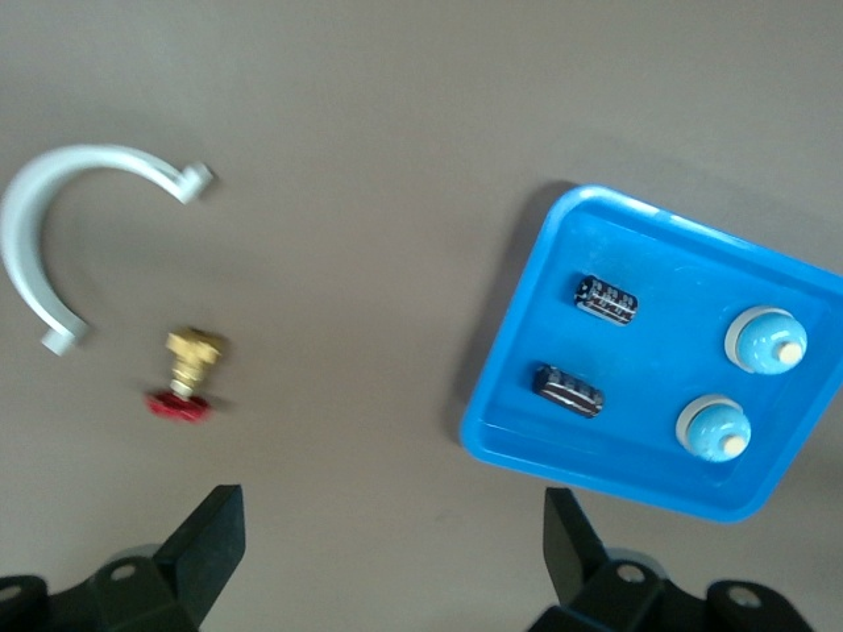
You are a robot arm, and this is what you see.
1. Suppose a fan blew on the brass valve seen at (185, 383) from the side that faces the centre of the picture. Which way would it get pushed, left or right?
left
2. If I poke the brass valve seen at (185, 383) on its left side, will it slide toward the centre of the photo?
yes
